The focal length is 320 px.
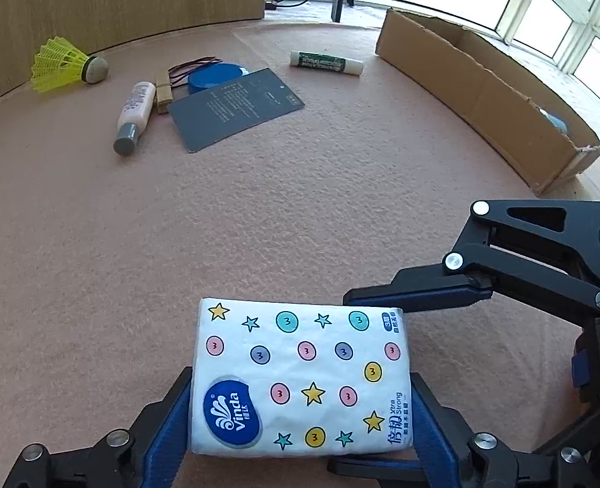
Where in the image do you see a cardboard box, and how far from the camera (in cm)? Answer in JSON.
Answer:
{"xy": [483, 92], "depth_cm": 23.9}

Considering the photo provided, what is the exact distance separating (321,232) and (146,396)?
11.3cm

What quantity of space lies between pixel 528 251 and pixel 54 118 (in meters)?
0.341

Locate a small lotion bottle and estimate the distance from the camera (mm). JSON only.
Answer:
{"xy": [135, 116], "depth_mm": 181}

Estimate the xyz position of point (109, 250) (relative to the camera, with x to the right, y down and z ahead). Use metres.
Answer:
(-0.095, 0.001, 0.142)

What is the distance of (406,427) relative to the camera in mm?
89

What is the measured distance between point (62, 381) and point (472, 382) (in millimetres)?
189

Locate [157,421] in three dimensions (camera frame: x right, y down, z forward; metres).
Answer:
(-0.041, 0.048, 0.074)

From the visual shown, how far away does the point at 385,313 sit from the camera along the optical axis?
11.1 cm

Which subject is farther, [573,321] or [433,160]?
[433,160]

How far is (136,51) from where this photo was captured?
289mm

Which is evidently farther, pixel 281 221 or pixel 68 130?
pixel 68 130

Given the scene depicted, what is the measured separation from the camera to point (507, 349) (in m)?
0.141

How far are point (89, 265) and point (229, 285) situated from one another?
0.074 m

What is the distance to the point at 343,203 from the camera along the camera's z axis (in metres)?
0.179

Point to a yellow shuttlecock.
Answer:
(64, 66)

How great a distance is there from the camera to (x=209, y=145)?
0.634 feet

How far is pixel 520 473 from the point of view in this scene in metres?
0.052

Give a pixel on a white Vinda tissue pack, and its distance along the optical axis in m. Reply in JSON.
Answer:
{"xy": [300, 380], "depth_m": 0.092}

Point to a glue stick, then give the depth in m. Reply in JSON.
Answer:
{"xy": [327, 63], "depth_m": 0.275}

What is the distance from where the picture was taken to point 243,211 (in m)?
0.166

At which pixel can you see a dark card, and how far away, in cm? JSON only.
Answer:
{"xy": [237, 107], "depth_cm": 21.3}

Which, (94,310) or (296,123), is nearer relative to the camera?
(94,310)
